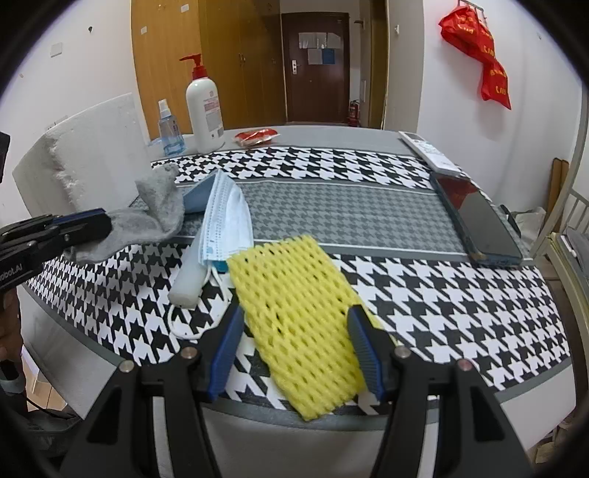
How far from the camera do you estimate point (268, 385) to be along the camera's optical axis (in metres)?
0.106

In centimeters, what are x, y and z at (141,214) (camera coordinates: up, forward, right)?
(3.0, 15.6, -12.8)

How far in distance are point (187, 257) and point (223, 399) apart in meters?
0.108

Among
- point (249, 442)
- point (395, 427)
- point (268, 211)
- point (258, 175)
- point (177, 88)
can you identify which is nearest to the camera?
point (395, 427)

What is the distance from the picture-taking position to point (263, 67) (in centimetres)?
194.1

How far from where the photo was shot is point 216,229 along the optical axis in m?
0.170

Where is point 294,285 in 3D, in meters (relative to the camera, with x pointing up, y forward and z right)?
(-0.021, 0.136, 0.000)

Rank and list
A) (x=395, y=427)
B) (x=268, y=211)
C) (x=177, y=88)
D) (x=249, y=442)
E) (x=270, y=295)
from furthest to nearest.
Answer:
1. (x=177, y=88)
2. (x=268, y=211)
3. (x=270, y=295)
4. (x=249, y=442)
5. (x=395, y=427)

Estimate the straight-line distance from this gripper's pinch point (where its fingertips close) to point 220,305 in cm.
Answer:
5.4

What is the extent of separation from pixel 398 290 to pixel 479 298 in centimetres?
7.5

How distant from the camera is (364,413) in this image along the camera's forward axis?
0.298 ft

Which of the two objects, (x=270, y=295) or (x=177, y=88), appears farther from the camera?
(x=177, y=88)

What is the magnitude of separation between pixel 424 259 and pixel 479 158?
1444 mm

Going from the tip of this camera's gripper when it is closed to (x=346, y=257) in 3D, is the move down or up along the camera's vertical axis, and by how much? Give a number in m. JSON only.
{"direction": "up", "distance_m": 0.031}

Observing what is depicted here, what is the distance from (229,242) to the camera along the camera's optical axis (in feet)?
0.547

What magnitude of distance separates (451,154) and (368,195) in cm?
127.3

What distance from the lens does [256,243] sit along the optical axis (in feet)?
0.613

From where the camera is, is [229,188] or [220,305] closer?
[220,305]

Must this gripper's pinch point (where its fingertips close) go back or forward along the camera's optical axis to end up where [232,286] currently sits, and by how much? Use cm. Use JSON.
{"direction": "forward", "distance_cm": 2.5}

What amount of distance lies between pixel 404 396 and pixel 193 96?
0.436 m

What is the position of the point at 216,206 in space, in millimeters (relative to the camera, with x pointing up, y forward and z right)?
(36, 177, -65)

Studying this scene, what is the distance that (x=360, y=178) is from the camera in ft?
0.861

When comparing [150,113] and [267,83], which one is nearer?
[150,113]

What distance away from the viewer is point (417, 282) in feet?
0.489

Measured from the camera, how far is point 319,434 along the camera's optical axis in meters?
0.085

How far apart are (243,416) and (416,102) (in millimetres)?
1434

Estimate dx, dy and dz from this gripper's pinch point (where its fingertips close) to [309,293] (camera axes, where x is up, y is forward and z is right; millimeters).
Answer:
(11, 3, 7)
